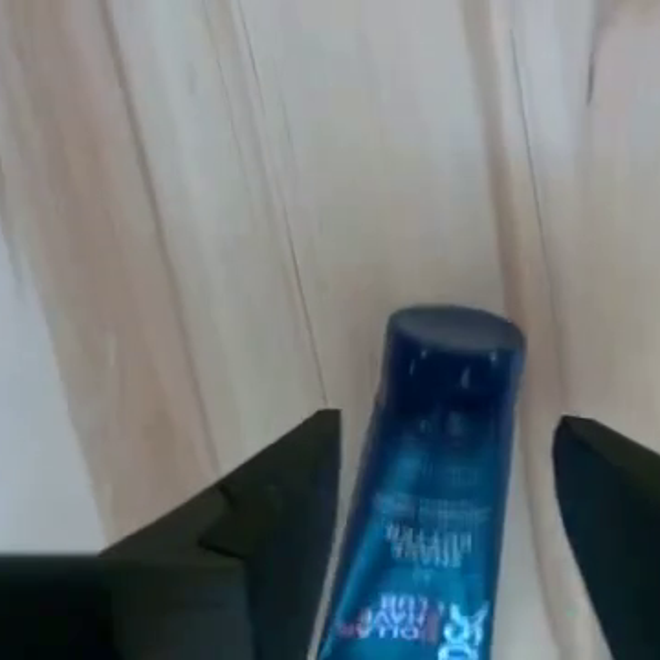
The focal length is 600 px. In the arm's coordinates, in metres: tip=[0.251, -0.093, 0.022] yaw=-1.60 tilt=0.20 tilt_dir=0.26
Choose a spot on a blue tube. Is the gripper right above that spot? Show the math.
Blue tube: pixel (413, 602)
Spot straight below the gripper: (448, 432)
Gap right in the image ≈ -0.005 m
Gap up in the image ≈ -0.023 m
Image right, in the arm's axes = (cos(yaw), sin(yaw)) = (cos(-1.60), sin(-1.60)) = (-0.029, -1.000)
Image up, in the arm's axes = (-sin(yaw), cos(yaw)) = (1.000, -0.029)
Move = gap right × image right + gap up × image up = -0.005 × (-0.029, -1.000) + (-0.023) × (1.000, -0.029) = (-0.023, 0.006) m
New position = tip + move = (0.251, -0.093) + (-0.023, 0.006) = (0.228, -0.087) m
Distance to move = √((-0.023)² + 0.006²) = 0.024 m
Lined up (within 0.02 m)? 0.024 ≥ 0.02, so no
